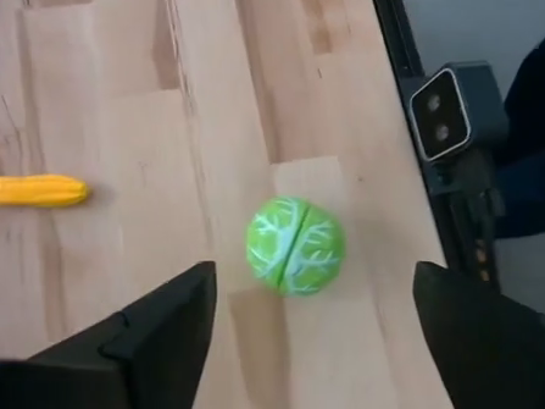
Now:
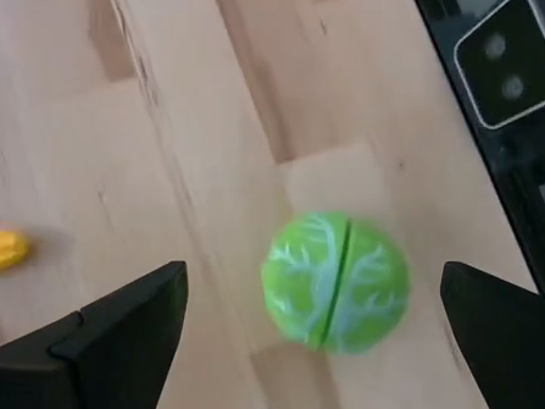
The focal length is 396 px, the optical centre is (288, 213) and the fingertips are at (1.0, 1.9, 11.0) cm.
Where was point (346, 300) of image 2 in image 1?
[297, 254]
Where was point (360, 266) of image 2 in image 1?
[310, 231]
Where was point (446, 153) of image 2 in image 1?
[396, 174]
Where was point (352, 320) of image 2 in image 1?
[300, 268]
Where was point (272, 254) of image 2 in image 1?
[255, 219]
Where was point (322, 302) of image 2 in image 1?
[281, 253]
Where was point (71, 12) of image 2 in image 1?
[142, 37]
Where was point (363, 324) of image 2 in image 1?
[308, 271]
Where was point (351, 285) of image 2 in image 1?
[302, 243]
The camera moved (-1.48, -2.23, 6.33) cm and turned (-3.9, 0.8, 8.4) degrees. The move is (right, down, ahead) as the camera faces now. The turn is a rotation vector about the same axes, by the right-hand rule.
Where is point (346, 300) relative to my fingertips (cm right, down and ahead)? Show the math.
Same point in image 1: (297, 254)
Lens distortion: small
With the camera's turn undone = (297, 254) rotated by (3.9, -0.8, -8.4) degrees = (295, 226)
Shift in y = 226 - 300 = -74 px
Pixels from centre = 226 - 213 = 13 px
Depth = (focal length * move down - pixels from centre * move ahead) / shift = (396 * (-2.23) - 13 * 6.33) / (-74) = (-883.08 - 82.29) / (-74) = -965.37 / (-74) = 13.0 cm
Right of the camera = (x - centre x) * depth / focal length = (346 - 288) * 13.0 / 396 = 1.9 cm
Down from the camera = (y - centre y) * depth / focal length = (300 - 213) * 13.0 / 396 = 2.9 cm
Offset = (right, down, depth) - fingertips = (1.9, 2.9, 13.0) - (1.0, 1.9, 11.0) = (0.9, 1.0, 2.0) cm
Is that point where the fingertips would close? no
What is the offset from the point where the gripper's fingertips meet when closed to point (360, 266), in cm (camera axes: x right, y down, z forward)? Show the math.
Same point in image 1: (310, 231)
Lens distortion: small
With the camera's turn undone = (310, 231) rotated by (3.9, -0.8, -8.4) degrees = (305, 201)
Shift in y = 201 - 266 = -65 px
Pixels from centre = 201 - 213 = -12 px
Depth = (focal length * move down - pixels from centre * move ahead) / shift = (396 * (-2.23) - (-12) * 6.33) / (-65) = (-883.08 - (-75.96)) / (-65) = -807.12 / (-65) = 12.4 cm
Right of the camera = (x - centre x) * depth / focal length = (360 - 288) * 12.4 / 396 = 2.3 cm
Down from the camera = (y - centre y) * depth / focal length = (266 - 213) * 12.4 / 396 = 1.7 cm
Offset = (right, down, depth) - fingertips = (2.3, 1.7, 12.4) - (1.0, 1.9, 11.0) = (1.3, -0.2, 1.4) cm
Is that point where the fingertips would close? maybe
